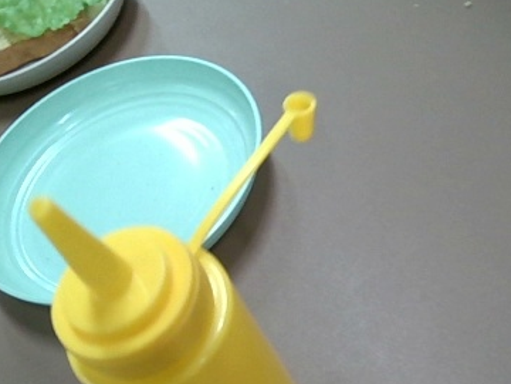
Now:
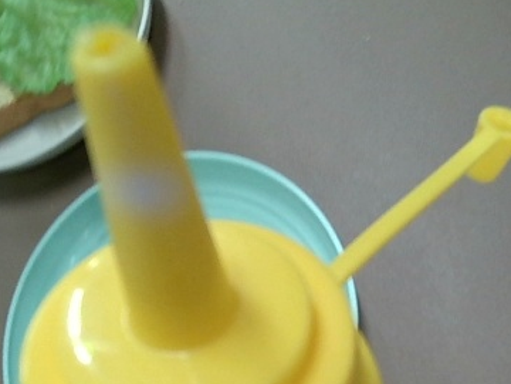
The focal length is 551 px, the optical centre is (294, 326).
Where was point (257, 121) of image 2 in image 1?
[200, 55]
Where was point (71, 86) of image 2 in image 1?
[56, 32]
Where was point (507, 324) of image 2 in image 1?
[384, 155]
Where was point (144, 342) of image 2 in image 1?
moved
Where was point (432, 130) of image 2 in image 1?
[330, 48]
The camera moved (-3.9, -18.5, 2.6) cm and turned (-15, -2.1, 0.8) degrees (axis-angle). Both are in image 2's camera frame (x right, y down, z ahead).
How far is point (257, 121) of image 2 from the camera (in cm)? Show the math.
Same point in image 1: (200, 55)
Lens distortion: small
Corrected for the turn = (200, 55) rotated by (15, 2.1, -0.8) degrees = (199, -152)
Shift in y = -152 - 121 = -273 px
Pixels from centre = -152 - 326 = -478 px
Depth = (focal length * move down - pixels from centre * move ahead) / shift = (551 * (-18.5) - (-478) * 2.6) / (-273) = (-10193.5 - (-1242.8)) / (-273) = -8950.7 / (-273) = 32.8 cm
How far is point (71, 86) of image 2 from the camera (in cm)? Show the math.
Same point in image 1: (56, 32)
Lens distortion: small
Corrected for the turn = (56, 32) rotated by (15, 2.1, -0.8) degrees = (28, -177)
Shift in y = -177 - 86 = -263 px
Pixels from centre = -177 - 326 = -503 px
Depth = (focal length * move down - pixels from centre * move ahead) / shift = (551 * (-18.5) - (-503) * 2.6) / (-263) = (-10193.5 - (-1307.8)) / (-263) = -8885.7 / (-263) = 33.8 cm
